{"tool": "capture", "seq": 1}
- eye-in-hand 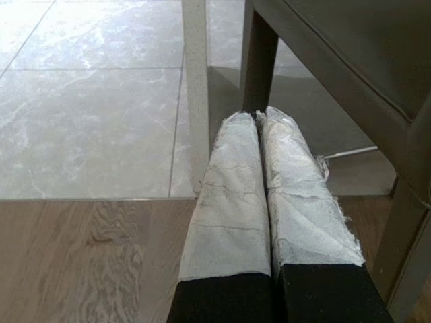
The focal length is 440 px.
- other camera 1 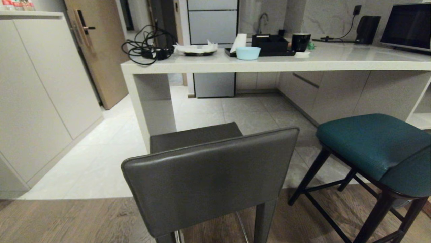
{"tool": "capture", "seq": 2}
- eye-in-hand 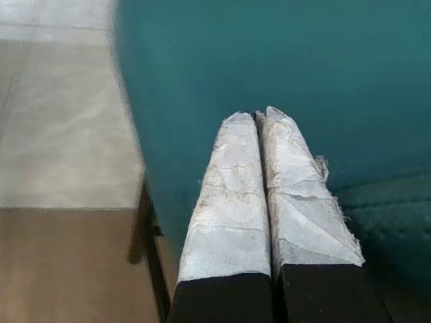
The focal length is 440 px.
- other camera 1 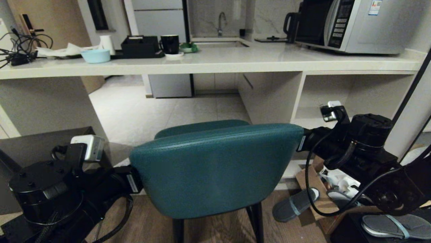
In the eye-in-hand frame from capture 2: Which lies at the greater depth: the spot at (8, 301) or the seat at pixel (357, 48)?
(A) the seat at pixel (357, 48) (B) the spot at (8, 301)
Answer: (B)
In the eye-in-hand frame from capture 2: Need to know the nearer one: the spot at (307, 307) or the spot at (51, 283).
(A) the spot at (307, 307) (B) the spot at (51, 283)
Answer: (A)
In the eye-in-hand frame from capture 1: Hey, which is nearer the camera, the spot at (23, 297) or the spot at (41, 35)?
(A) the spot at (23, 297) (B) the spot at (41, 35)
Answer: (A)
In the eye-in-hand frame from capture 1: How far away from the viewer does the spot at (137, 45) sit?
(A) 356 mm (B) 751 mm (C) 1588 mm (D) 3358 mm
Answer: (C)
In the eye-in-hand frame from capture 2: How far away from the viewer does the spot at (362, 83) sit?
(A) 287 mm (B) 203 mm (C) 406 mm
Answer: (A)
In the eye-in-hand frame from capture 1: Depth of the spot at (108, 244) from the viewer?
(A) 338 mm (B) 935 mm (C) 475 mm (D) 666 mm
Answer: (B)
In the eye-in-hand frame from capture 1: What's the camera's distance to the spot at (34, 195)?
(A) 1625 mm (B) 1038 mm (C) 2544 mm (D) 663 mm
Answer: (B)
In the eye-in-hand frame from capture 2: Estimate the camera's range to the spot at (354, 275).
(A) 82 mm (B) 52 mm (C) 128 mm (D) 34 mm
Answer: (A)
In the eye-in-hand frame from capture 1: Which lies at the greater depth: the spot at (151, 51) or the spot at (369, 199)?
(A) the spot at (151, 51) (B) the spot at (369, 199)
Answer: (A)
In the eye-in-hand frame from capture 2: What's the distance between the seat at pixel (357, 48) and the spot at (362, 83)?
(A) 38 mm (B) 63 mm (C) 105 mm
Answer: (A)
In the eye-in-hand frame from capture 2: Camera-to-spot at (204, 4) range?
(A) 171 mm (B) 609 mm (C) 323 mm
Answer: (C)
